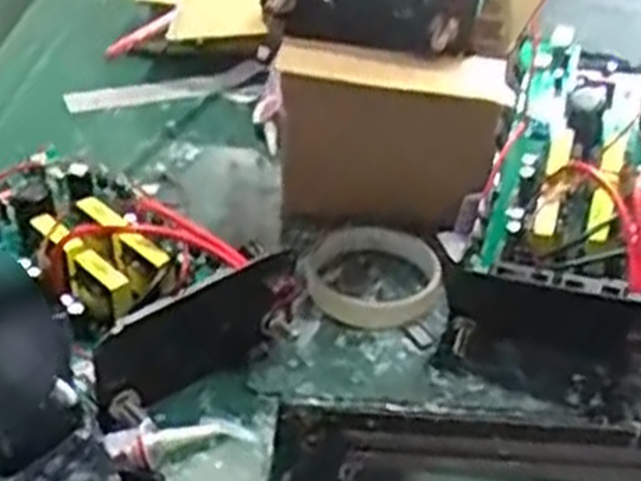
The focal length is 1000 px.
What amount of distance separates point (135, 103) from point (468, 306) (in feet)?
1.174

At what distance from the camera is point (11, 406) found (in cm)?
48.7

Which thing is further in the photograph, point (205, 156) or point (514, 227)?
point (205, 156)

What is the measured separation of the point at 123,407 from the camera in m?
0.535

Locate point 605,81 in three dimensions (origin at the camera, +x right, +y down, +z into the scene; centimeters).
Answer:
(20.2, -11.3, 70.8)

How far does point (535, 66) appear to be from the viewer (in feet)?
2.382

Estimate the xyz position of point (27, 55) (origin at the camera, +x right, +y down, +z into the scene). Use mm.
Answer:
(-254, -160, 892)

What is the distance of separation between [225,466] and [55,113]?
1.286 ft

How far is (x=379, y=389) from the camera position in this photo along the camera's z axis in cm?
57.3

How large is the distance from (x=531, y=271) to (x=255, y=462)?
0.616ft

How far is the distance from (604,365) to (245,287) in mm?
215

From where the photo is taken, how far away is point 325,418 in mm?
575

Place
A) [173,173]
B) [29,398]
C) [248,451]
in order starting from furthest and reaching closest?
[173,173], [248,451], [29,398]

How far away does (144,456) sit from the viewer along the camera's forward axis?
50.1 cm

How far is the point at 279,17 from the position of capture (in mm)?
622

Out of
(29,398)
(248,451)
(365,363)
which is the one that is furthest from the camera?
(365,363)

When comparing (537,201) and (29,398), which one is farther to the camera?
(537,201)

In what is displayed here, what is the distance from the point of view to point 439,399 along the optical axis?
57.1 centimetres

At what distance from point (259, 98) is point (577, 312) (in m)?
0.358

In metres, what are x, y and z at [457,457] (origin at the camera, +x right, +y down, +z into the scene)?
(0.082, 0.131, 0.597)

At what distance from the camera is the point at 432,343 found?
1.968 feet

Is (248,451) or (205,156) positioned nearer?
(248,451)

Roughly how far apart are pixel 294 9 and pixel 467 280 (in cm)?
20.0
